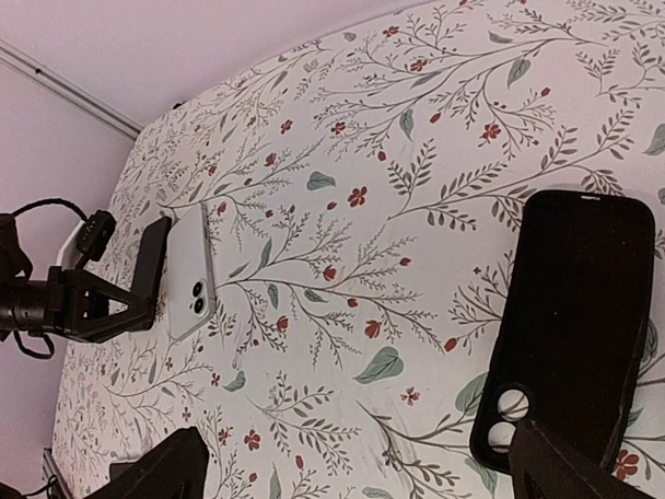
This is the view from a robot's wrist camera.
Q1. Pick the item nearer the photo's right edge: the white phone at <190, 276> or the black phone at <570, 344>?
A1. The black phone

Q2. Which sits closer to the frame's left border: the black phone at <570, 344> or the white phone at <190, 276>?
A2. The white phone

